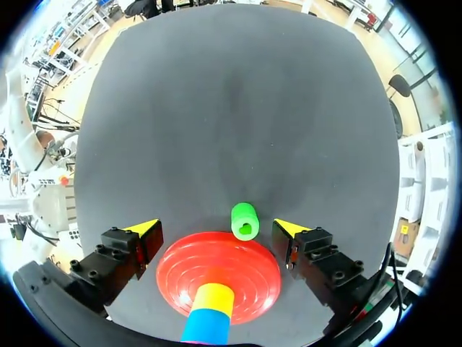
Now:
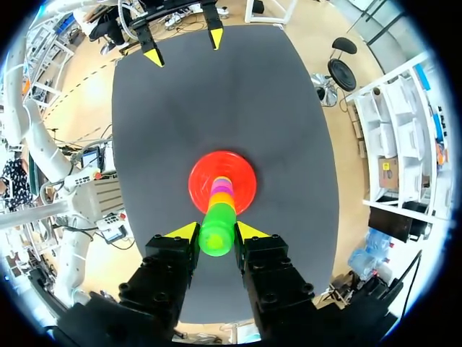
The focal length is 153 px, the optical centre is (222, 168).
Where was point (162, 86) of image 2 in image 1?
[155, 67]
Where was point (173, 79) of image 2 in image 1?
[177, 58]
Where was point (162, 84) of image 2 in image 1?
[157, 64]
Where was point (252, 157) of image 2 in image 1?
hidden
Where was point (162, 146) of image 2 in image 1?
[125, 183]
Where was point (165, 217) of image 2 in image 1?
hidden
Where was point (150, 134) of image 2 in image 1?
[113, 154]
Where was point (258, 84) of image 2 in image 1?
[335, 106]
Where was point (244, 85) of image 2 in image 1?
[312, 100]
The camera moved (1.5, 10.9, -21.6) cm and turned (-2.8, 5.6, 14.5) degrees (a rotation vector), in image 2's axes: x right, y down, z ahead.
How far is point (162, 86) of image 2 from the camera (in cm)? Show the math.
In image 1: (155, 67)
Lens distortion: too large to triangulate
Estimated depth: about 39.0 cm
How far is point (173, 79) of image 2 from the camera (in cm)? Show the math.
In image 1: (177, 58)
Lens distortion: too large to triangulate
Estimated depth: about 38.9 cm
